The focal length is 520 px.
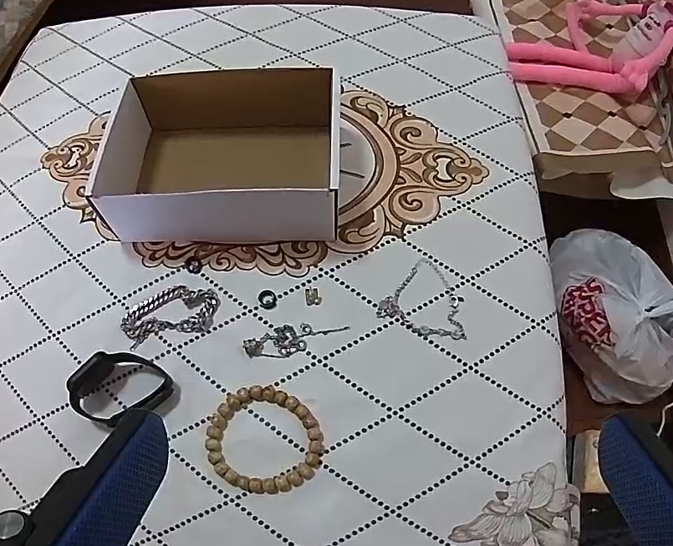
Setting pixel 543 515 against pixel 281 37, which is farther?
pixel 281 37

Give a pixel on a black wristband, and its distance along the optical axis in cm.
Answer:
[121, 381], 35.1 cm

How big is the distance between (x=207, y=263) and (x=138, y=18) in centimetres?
35.0

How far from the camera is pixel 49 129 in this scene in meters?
0.455

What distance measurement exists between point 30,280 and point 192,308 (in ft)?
0.511

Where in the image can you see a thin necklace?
[422,310]

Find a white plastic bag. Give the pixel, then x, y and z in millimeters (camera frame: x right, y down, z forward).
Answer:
(625, 318), at (405, 66, 642)

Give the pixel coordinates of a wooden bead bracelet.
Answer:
(266, 441)

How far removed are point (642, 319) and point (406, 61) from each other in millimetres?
491

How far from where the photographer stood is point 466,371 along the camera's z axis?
1.158 feet

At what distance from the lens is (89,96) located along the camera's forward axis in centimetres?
47.3

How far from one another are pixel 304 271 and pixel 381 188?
9.7 centimetres

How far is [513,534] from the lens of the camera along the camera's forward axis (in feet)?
0.990

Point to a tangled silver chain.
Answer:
(287, 341)

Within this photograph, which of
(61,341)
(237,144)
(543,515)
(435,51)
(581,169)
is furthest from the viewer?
(581,169)

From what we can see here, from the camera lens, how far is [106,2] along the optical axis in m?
1.229

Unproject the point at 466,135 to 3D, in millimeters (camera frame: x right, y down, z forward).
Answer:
(116, -124, 443)

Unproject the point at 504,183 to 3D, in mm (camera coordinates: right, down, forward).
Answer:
(143, -77, 420)

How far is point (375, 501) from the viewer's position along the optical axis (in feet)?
1.035

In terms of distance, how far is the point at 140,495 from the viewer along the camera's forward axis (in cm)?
9.5

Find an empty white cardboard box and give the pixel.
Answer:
(220,209)

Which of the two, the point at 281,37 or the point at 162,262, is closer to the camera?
the point at 162,262

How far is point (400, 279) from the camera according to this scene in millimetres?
384
